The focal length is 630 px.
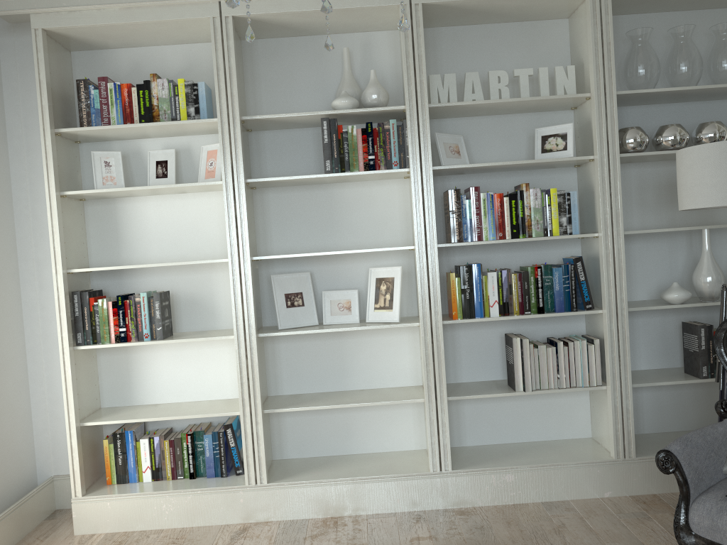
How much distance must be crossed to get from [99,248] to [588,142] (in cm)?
281

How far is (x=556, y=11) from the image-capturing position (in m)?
3.48

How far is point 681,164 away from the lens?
9.14 ft

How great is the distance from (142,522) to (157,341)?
95cm

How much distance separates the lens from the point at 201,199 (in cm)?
363

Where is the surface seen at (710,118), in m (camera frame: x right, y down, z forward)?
(2.00, -0.89, 3.63)

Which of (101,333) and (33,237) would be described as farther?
(33,237)

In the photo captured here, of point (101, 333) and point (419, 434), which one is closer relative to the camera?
point (101, 333)

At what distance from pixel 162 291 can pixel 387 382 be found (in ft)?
4.53

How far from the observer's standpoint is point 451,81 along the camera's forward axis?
11.1ft

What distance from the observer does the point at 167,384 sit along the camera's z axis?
3.66 metres

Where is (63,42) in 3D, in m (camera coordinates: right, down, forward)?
(-1.64, -1.26, 3.43)

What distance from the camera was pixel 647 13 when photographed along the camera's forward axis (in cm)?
361

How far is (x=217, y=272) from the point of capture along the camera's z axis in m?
3.64

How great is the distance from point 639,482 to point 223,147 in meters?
2.79

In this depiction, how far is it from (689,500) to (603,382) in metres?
1.15

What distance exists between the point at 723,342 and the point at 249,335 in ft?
7.23

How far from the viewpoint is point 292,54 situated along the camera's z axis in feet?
11.8

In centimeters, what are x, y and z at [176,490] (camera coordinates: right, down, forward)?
(-98, 114, 331)

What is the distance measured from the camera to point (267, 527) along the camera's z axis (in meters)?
3.23
